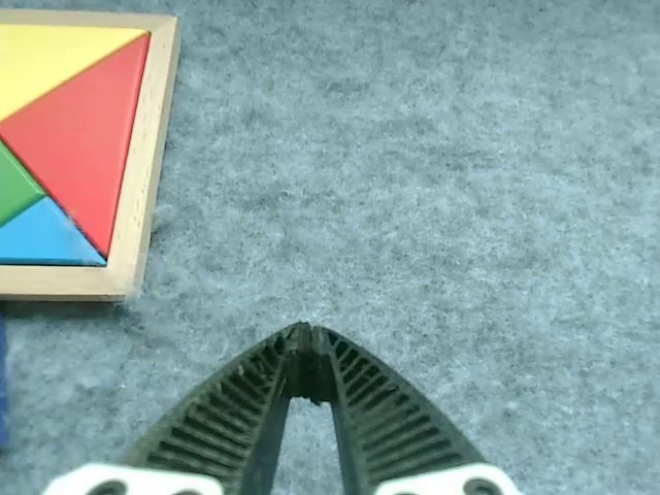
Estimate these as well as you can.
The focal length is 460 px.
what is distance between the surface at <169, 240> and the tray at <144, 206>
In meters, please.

0.014 m

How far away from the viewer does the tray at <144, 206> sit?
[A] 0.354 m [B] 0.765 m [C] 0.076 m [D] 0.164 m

D

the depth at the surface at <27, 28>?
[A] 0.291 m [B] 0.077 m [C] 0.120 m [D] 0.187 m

D

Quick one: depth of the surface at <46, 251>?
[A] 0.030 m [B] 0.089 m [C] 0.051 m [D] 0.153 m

D

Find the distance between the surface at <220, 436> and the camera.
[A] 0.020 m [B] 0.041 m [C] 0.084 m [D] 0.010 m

C

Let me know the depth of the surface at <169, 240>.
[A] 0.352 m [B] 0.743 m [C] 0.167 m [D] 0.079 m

C

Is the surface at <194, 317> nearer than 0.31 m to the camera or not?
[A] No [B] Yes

B

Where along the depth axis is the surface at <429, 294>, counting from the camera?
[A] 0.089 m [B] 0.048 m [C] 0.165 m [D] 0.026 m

C

